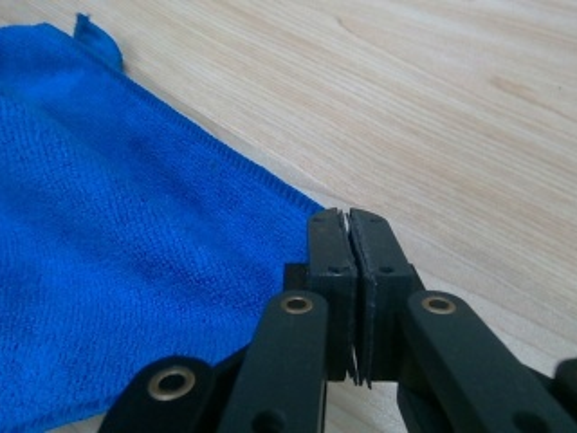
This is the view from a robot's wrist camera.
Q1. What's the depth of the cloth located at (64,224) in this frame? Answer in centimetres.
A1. 16.3 cm.

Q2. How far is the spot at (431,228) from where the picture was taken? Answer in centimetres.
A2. 15.1 cm.

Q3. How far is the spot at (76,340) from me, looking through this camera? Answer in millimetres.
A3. 127 mm.

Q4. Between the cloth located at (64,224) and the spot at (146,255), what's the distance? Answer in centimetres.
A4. 4.6 cm.

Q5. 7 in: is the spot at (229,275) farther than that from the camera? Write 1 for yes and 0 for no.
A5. 0

